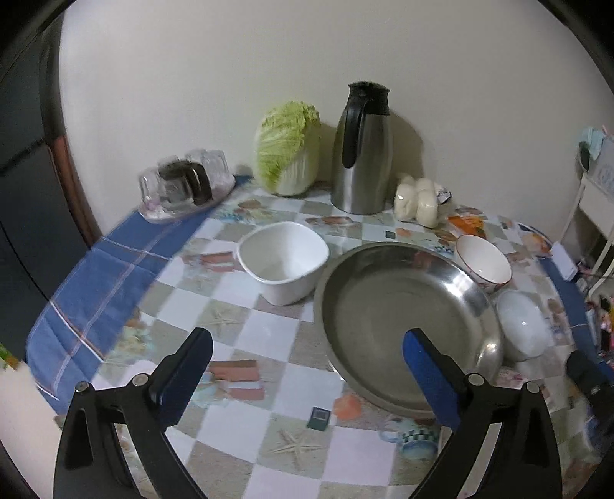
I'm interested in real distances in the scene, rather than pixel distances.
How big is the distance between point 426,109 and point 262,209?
0.458 metres

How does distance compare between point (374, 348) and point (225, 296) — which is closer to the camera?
point (374, 348)

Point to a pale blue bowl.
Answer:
(522, 330)

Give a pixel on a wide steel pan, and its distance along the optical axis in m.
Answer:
[399,319], 0.266 m

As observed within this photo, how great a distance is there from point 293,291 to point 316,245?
3.07 inches

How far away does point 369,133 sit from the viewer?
15.06 inches

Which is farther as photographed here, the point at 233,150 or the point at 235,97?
the point at 233,150

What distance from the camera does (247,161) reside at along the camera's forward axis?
61.1cm

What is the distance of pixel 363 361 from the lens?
0.731ft

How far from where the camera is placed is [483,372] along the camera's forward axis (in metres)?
0.187

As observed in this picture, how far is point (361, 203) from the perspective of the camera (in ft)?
1.548

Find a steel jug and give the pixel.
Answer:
(363,150)

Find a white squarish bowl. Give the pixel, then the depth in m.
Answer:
[284, 261], 0.376 m

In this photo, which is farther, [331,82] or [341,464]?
[331,82]

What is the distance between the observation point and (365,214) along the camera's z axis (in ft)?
1.603

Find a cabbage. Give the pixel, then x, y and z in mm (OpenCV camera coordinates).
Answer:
(288, 146), at (-35, -233, 426)

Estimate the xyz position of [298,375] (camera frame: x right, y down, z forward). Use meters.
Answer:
(-0.008, 0.124, 0.243)

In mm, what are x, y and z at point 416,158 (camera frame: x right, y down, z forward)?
(277, -266, 505)

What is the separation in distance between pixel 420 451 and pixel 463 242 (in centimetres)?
32.2

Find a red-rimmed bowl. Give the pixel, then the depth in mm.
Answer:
(484, 263), 331 mm

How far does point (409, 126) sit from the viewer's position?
456mm

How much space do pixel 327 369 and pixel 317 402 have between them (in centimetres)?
4.1

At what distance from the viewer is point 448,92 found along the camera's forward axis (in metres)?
0.368
